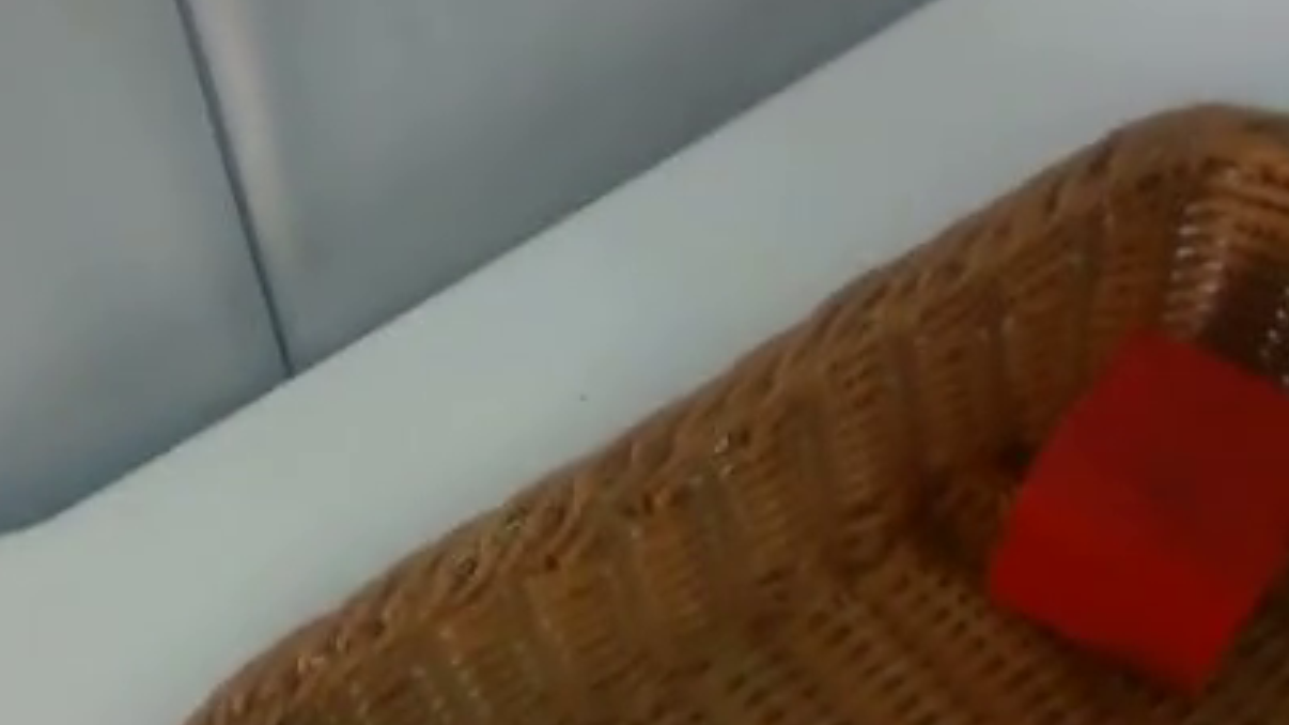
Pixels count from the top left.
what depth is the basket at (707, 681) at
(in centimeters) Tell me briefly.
The basket at (707, 681) sits 44.0 cm from the camera.
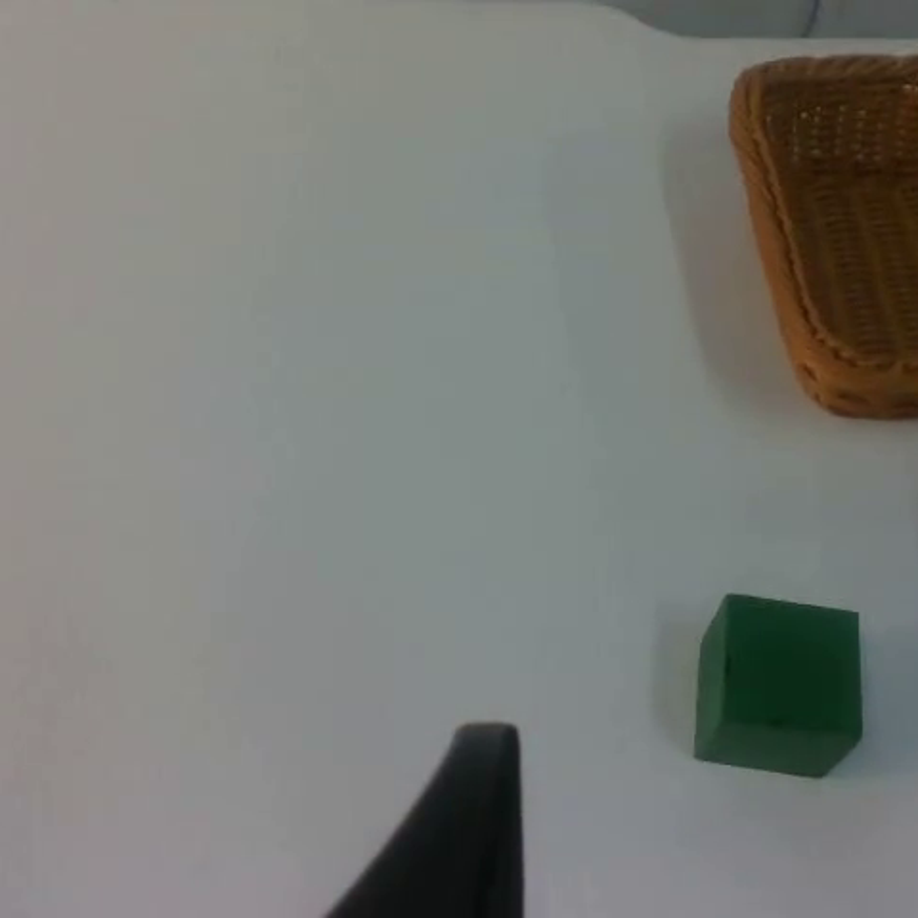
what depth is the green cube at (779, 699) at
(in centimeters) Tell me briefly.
The green cube at (779, 699) sits 40.9 cm from the camera.
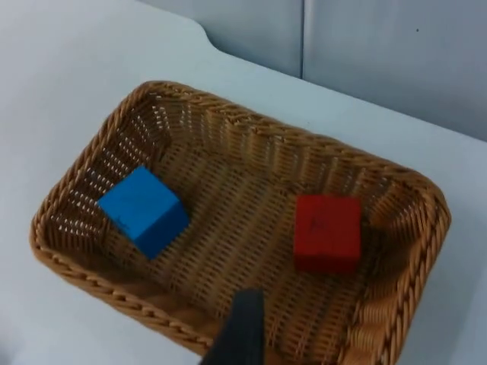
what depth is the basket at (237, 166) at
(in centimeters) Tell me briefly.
The basket at (237, 166) sits 43.9 cm from the camera.
